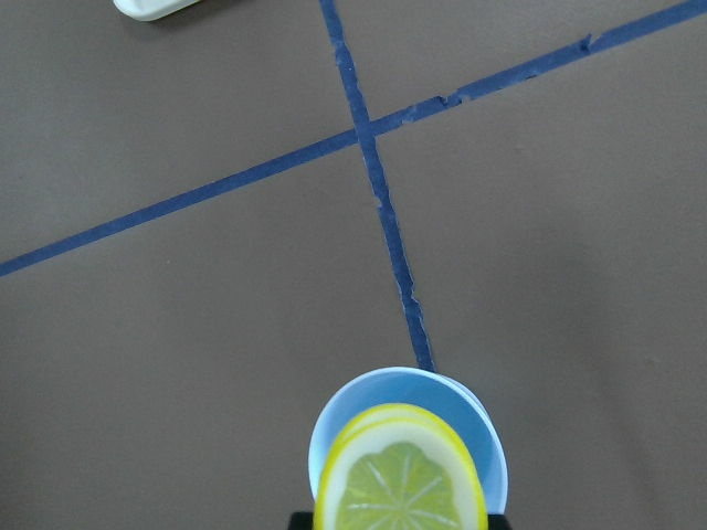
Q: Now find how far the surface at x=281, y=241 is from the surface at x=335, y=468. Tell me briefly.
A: About 194 millimetres, straight-line.
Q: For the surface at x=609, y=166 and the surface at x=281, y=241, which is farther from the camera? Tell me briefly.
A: The surface at x=281, y=241 is further.
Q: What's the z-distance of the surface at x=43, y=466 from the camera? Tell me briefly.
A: It's about 344 millimetres away.
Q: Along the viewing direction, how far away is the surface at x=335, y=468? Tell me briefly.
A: 134 millimetres from the camera.
